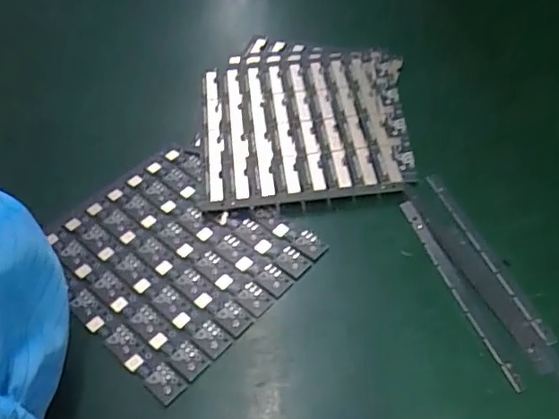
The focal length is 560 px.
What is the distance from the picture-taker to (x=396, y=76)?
32.4 cm

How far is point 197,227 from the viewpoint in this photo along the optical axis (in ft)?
0.85

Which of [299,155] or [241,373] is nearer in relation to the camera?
[241,373]

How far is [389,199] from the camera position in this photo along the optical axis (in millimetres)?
265

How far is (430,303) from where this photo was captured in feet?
0.76

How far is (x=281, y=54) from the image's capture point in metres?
0.34

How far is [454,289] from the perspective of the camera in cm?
23.4

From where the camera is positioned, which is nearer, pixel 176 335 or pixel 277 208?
pixel 176 335

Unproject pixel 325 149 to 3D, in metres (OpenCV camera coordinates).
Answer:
(0.023, -0.030, 0.282)

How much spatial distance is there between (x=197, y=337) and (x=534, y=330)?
0.440 ft

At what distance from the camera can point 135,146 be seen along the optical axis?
354 millimetres

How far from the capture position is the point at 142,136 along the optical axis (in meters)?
0.34

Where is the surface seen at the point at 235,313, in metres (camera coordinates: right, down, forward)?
(-0.018, 0.043, 0.231)

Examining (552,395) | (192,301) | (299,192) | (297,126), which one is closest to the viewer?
(552,395)

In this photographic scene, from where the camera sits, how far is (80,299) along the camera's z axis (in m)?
0.24

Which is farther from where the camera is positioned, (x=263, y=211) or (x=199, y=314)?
(x=263, y=211)

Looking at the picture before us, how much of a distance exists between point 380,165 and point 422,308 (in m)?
0.07

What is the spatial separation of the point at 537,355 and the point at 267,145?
6.12 inches

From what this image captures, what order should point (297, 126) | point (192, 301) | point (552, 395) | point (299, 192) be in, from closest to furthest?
point (552, 395)
point (192, 301)
point (299, 192)
point (297, 126)

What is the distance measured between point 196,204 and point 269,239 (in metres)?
0.04

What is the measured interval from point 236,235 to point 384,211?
70mm

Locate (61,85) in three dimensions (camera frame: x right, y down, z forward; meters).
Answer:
(-0.113, -0.064, 0.290)

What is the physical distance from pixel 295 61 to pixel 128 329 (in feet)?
0.62
